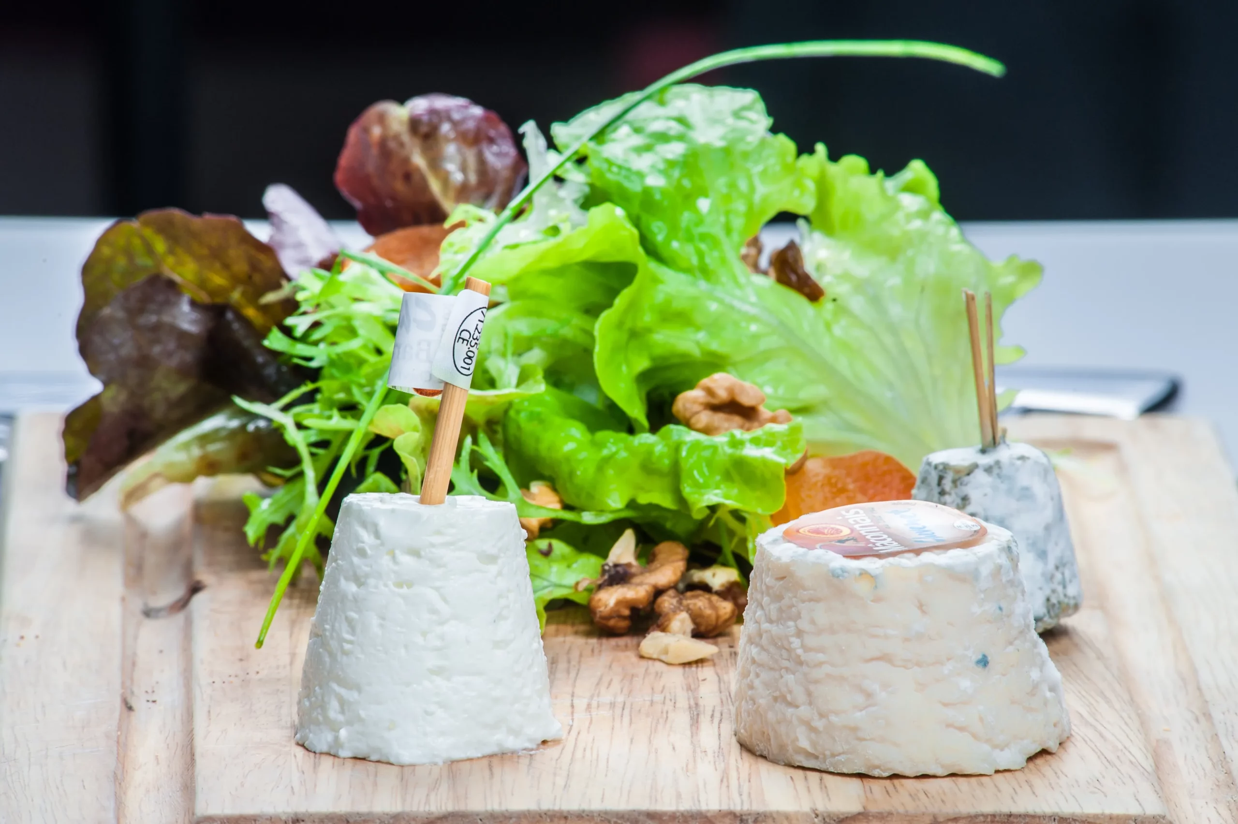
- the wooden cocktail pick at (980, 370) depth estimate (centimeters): 44.1
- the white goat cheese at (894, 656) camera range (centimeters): 38.1
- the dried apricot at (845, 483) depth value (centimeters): 47.5
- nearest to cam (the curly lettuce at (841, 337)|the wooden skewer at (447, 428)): wooden skewer
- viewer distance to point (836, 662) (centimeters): 38.3
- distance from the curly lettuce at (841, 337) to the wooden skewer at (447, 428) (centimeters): 14.3
